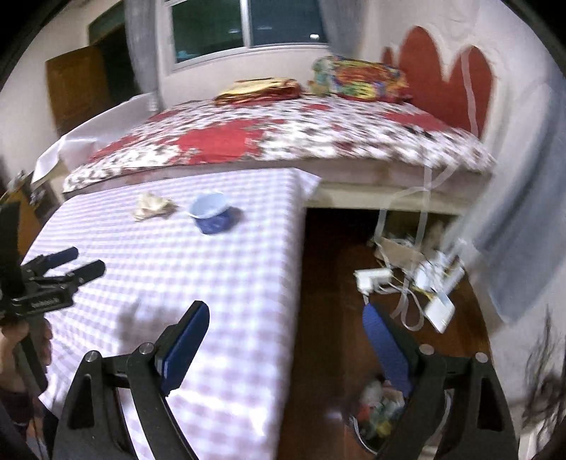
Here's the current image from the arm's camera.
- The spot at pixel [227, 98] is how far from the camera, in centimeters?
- 100.9cm.
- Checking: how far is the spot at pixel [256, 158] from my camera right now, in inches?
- 22.6in.
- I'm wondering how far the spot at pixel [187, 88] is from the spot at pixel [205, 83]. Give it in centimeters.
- 20.0cm.
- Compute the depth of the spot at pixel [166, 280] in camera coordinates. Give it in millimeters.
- 333mm.
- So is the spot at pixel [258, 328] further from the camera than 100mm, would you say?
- Yes.
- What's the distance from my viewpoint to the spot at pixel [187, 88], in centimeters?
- 159.8cm.
